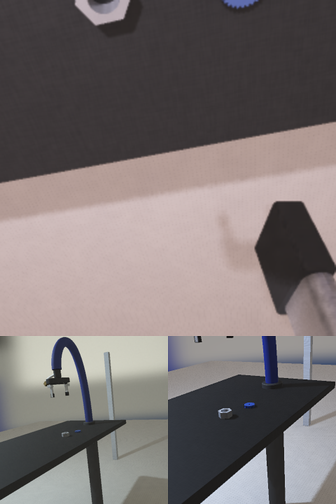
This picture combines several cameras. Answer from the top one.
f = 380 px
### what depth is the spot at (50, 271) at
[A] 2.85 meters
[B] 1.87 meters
B

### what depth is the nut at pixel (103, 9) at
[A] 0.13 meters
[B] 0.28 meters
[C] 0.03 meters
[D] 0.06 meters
B

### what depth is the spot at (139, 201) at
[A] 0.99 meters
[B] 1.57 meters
B

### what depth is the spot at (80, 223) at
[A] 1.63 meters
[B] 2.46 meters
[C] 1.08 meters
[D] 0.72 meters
A

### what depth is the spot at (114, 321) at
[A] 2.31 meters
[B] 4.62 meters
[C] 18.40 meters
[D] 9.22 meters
A

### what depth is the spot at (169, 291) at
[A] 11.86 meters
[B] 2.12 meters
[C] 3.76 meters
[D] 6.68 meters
B

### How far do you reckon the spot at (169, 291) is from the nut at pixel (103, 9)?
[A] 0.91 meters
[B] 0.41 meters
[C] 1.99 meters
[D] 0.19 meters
C

